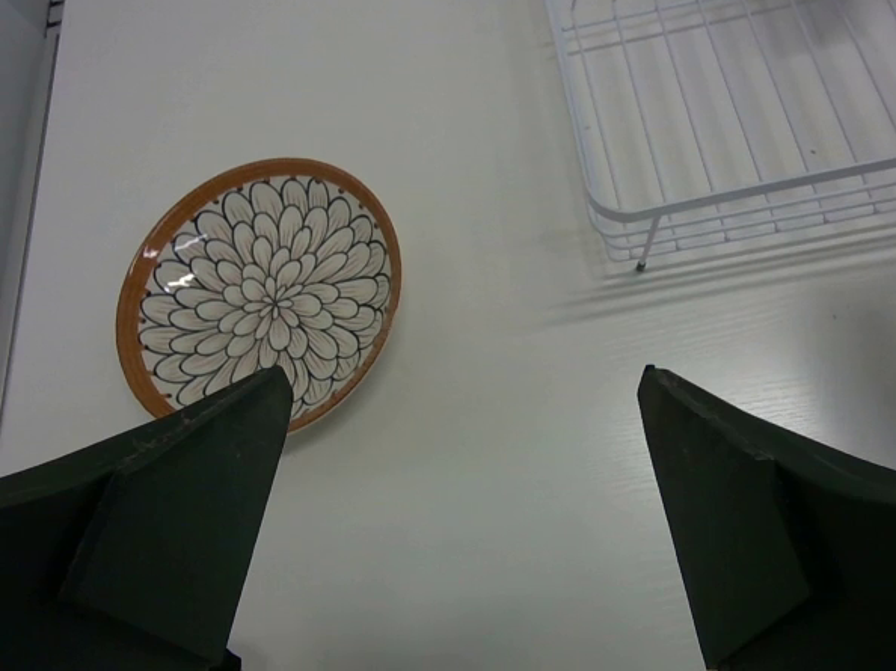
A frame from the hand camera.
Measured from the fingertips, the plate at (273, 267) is 31.9cm away.
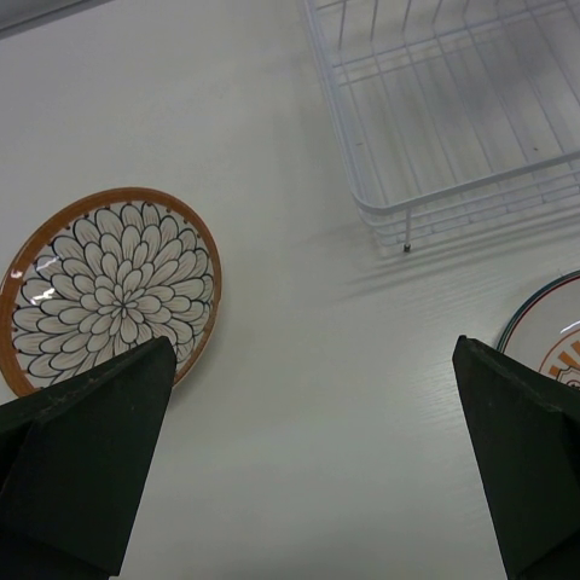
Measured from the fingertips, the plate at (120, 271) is 33.5cm away.
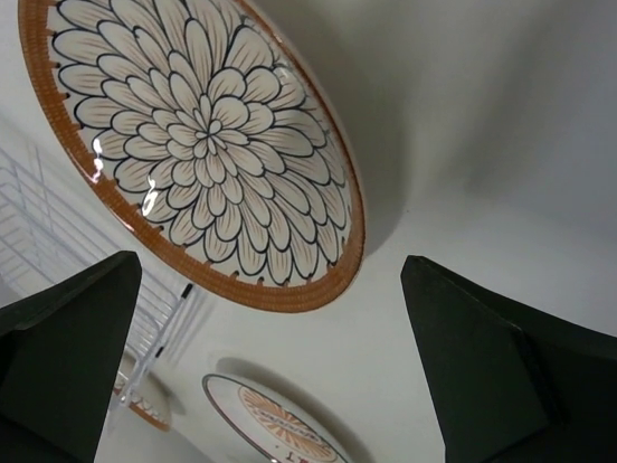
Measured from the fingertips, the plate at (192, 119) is 11.9cm away.
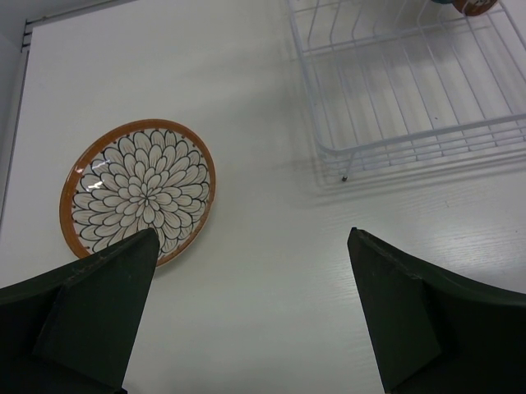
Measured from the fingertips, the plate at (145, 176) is 32.5cm away.
